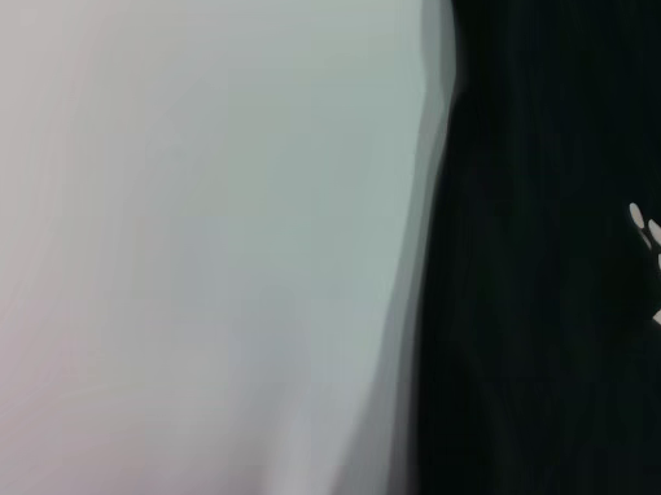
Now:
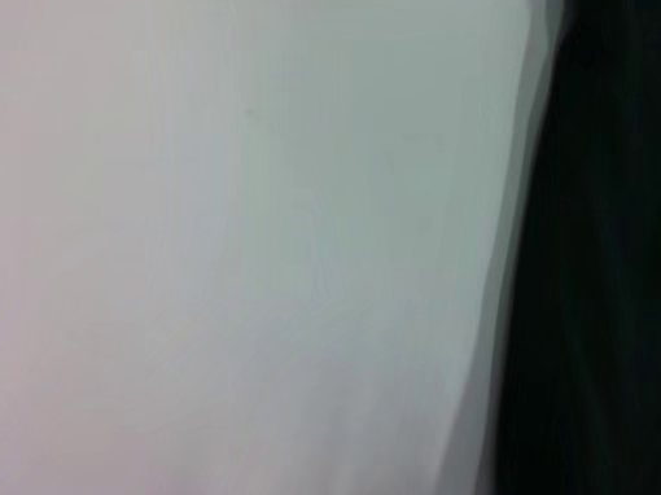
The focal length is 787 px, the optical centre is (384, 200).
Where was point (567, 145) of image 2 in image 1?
[462, 193]
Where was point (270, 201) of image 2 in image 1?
[201, 232]
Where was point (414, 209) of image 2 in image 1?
[329, 244]
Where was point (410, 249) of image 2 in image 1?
[326, 280]
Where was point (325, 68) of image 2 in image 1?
[250, 117]
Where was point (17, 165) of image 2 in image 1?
out of view
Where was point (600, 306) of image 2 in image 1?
[495, 335]
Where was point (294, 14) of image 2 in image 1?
[223, 70]
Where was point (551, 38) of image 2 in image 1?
[446, 100]
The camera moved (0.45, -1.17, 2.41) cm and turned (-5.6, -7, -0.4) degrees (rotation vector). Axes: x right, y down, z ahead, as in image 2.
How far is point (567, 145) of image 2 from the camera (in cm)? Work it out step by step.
In image 1: (462, 193)
Lens distortion: small
Corrected for the turn = (462, 193) rotated by (5.6, 7, 0.4) degrees = (562, 116)
Parallax in y = 116 - 145 = -29 px
Pixels from centre = 116 - 200 = -84 px
Depth = (focal length · move down - pixels from centre · move ahead) / parallax = (787 · (-1.17) - (-84) · 2.41) / (-29) = (-920.79 - (-202.44)) / (-29) = -718.35 / (-29) = 24.8 cm
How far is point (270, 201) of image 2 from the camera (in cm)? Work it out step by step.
In image 1: (201, 232)
Lens distortion: small
Corrected for the turn = (201, 232) rotated by (5.6, 7, 0.4) degrees = (300, 154)
Parallax in y = 154 - 201 = -47 px
Pixels from centre = 154 - 200 = -46 px
Depth = (focal length · move down - pixels from centre · move ahead) / parallax = (787 · (-1.17) - (-46) · 2.41) / (-47) = (-920.79 - (-110.86)) / (-47) = -809.93 / (-47) = 17.2 cm
